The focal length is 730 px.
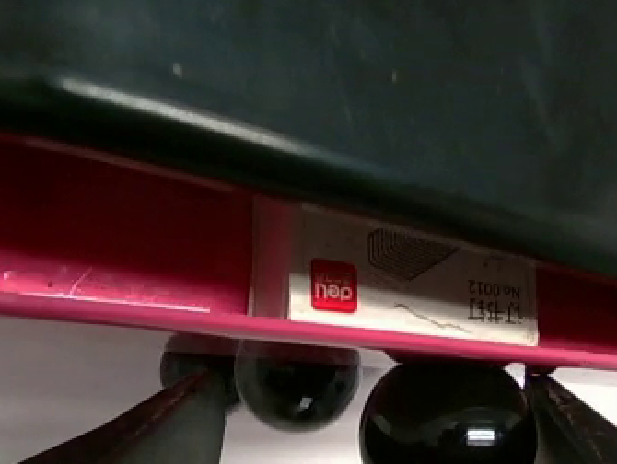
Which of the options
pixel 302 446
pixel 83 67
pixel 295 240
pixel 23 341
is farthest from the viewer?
pixel 302 446

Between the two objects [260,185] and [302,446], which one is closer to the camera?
[260,185]

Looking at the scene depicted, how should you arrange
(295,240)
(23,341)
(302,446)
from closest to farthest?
(295,240)
(23,341)
(302,446)

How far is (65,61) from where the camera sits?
73 mm

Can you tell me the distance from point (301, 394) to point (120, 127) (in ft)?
0.346

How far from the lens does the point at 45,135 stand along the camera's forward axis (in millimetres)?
75

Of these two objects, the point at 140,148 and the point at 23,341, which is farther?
the point at 23,341

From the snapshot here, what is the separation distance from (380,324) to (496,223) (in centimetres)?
2.4

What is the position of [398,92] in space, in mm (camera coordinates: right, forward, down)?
(11, 89, -17)

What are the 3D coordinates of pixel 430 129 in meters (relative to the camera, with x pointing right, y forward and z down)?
(0.015, 0.090, -0.013)

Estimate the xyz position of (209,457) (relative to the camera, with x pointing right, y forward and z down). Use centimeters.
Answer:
(-1.9, 14.0, 4.4)

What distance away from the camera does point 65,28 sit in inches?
2.90

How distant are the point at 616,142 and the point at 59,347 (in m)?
0.192

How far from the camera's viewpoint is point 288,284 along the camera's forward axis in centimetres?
10.0

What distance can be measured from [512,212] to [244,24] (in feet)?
0.134

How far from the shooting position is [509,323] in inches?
4.59

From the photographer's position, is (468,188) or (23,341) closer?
(468,188)

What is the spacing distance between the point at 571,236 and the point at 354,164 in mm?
35

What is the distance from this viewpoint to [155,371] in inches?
9.99

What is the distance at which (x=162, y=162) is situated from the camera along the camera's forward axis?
3.10 inches

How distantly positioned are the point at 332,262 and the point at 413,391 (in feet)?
0.114

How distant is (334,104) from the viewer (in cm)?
8.5

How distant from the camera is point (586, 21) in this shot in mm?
107
